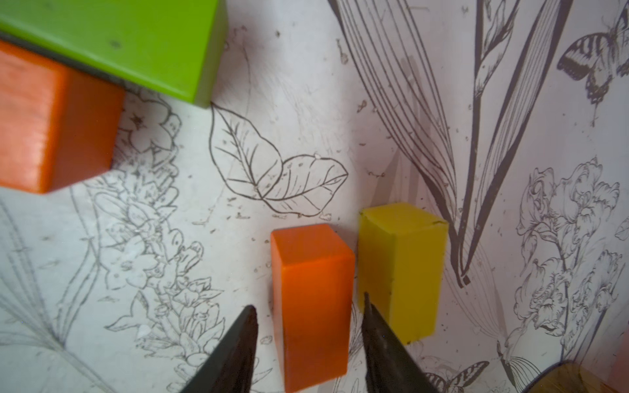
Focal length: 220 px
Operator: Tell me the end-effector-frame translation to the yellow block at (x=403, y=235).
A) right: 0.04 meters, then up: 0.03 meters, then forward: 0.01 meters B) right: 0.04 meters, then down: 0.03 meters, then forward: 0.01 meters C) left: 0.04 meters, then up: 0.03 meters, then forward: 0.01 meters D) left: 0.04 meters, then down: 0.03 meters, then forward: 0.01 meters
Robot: A)
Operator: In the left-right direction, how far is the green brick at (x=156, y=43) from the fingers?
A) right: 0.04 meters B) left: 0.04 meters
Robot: B)
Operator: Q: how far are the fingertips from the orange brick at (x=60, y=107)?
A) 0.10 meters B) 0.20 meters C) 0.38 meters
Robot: A)
